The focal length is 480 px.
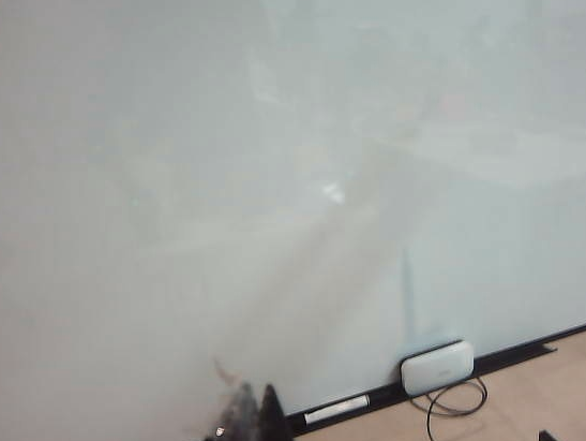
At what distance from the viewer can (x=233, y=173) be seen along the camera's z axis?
0.62m

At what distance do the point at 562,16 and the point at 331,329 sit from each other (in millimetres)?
574

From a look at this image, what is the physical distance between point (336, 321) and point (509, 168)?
35.8cm

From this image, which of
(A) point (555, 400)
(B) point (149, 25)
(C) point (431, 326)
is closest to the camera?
(B) point (149, 25)

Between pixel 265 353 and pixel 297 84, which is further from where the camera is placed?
pixel 265 353

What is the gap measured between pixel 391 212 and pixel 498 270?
0.24 m

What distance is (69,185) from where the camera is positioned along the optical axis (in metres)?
0.57

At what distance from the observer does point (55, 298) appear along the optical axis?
1.994 ft

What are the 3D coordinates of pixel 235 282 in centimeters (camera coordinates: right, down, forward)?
(-8.0, 8.6, 67.3)

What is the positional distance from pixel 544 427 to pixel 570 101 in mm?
1220

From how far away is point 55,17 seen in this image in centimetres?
51.7

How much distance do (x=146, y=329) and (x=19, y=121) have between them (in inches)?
11.73

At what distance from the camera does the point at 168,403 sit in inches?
27.58

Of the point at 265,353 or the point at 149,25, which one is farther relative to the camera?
the point at 265,353

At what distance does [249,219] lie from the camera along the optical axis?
65.0 cm

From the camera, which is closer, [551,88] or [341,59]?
[341,59]

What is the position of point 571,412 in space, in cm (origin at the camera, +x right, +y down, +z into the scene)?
(91.2, 62.8, 159.7)

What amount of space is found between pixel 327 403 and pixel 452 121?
47.7 centimetres

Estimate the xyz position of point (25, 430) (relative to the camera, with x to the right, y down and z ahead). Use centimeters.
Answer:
(-34.8, 27.3, 64.9)

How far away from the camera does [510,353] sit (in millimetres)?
864

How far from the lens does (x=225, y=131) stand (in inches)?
23.86

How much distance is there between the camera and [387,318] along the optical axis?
0.77 m

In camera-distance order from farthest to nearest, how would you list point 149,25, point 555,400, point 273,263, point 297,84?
point 555,400 > point 273,263 > point 297,84 > point 149,25
